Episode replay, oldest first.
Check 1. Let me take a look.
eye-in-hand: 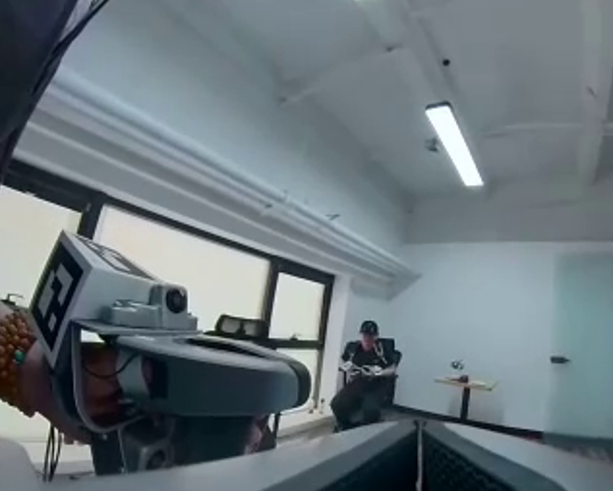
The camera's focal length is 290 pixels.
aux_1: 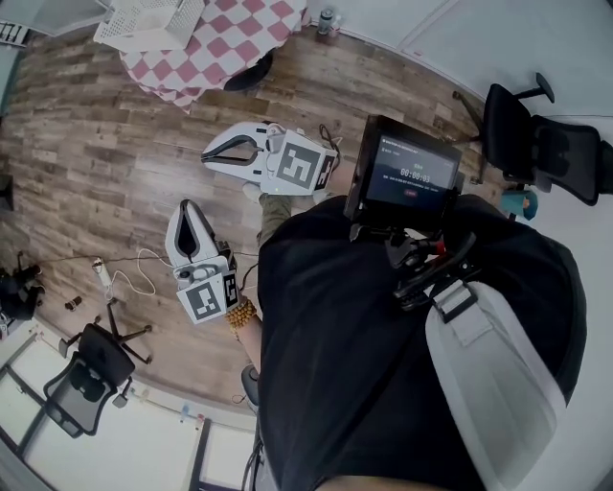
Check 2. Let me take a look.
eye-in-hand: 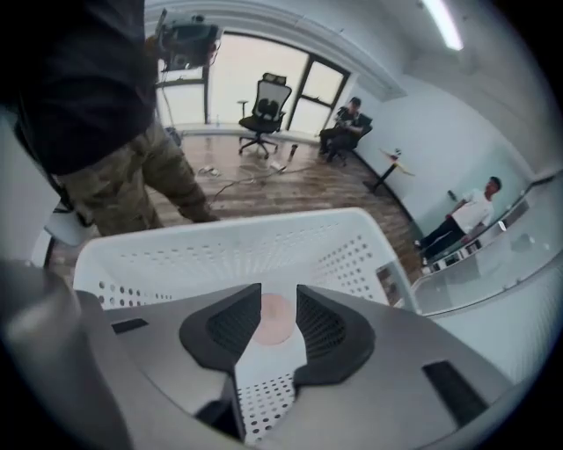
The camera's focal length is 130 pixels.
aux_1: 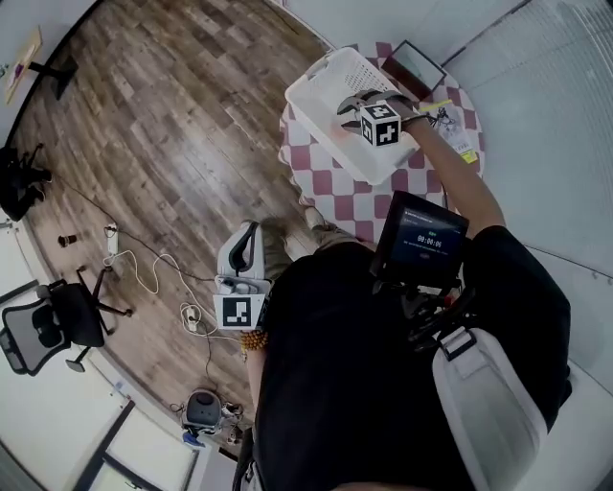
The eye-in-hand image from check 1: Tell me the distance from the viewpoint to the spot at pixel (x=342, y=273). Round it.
About 372 cm.
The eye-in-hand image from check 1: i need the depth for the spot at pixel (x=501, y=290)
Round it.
About 308 cm.
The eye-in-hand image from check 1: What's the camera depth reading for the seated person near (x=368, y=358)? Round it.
About 277 cm.
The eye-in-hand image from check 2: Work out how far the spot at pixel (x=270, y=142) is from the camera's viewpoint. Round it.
About 205 cm.
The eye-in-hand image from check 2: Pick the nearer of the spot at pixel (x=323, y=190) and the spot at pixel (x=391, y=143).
The spot at pixel (x=323, y=190).
